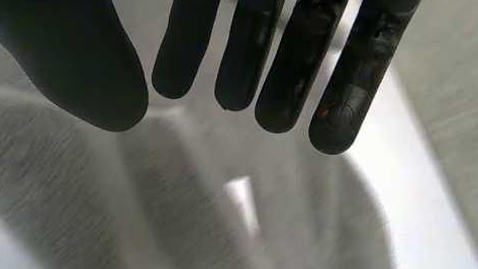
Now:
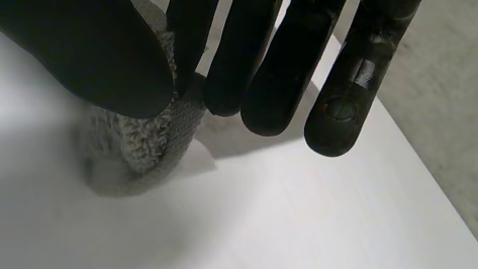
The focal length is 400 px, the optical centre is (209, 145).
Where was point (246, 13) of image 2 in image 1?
moved
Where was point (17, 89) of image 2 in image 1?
out of view
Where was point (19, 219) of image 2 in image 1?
out of view
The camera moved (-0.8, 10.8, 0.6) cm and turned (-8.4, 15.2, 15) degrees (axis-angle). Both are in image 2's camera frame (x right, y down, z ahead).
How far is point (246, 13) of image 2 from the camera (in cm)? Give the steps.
Match in image 1: it moved, so can't triangulate
Estimated depth ≈ 13.5 cm
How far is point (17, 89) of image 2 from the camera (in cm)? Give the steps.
Match in image 1: out of view, so can't triangulate
Estimated depth ≈ 17.7 cm
